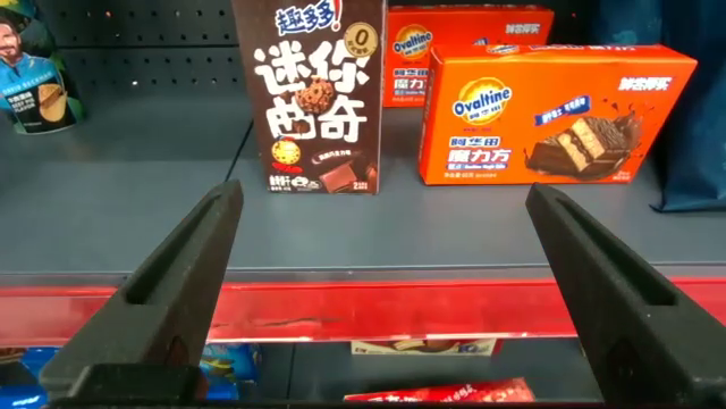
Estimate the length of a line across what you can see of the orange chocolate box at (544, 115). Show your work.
Real span ~ 17.3 cm
Endpoints: (424, 115), (667, 115)
Span in pixels = 667 - 424 = 243 px
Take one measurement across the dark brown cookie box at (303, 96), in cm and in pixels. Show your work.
Real span ~ 8.6 cm
Endpoints: (250, 96), (379, 96)
Span in pixels = 379 - 250 = 129 px
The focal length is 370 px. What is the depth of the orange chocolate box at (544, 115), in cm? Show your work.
Distance = focal length * real span / span in pixels = 370 * 17.3 / 243 = 26.3 cm
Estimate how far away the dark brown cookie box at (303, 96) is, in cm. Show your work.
Distance = focal length * real span / span in pixels = 370 * 8.6 / 129 = 24.7 cm
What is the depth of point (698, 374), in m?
0.062
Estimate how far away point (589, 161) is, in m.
0.287
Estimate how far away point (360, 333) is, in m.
0.234
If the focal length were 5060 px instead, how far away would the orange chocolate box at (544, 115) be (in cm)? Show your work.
Distance = focal length * real span / span in pixels = 5060 * 17.3 / 243 = 360.2 cm
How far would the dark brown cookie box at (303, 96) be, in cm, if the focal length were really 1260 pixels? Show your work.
Distance = focal length * real span / span in pixels = 1260 * 8.6 / 129 = 84.0 cm
